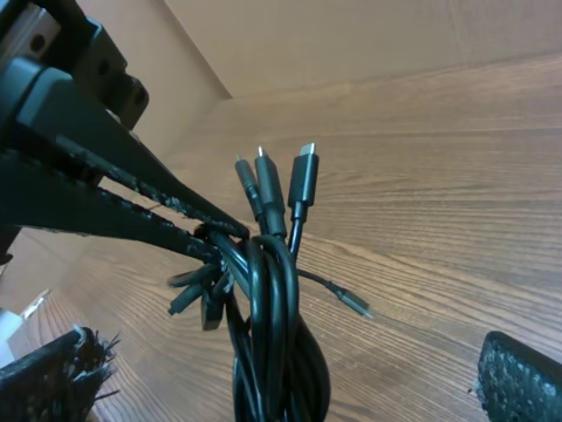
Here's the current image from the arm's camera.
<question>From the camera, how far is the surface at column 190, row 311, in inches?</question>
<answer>23.0</answer>
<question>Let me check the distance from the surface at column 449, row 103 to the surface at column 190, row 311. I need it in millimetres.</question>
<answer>509</answer>
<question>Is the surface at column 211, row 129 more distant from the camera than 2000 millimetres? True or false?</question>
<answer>false</answer>
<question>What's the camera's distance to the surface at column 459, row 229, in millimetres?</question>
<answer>421</answer>
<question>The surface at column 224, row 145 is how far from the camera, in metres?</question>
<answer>0.919</answer>
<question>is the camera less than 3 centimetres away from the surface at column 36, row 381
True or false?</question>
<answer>false</answer>
